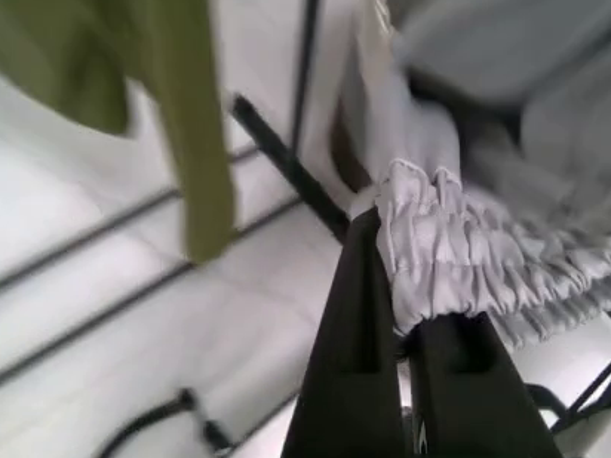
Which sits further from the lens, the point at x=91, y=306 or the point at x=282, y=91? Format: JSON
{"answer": "point at x=282, y=91"}

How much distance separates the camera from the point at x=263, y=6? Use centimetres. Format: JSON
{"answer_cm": 120.6}

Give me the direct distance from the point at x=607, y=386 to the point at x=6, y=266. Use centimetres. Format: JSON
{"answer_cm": 90.6}

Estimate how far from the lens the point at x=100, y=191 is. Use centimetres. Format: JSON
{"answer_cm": 94.3}

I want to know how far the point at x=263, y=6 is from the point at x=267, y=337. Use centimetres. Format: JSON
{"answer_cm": 82.1}

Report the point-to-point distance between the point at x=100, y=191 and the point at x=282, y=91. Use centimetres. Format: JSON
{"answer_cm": 43.8}

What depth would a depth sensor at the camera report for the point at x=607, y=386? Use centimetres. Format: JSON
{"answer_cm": 37.8}

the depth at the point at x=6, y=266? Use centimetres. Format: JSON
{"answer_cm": 86.5}

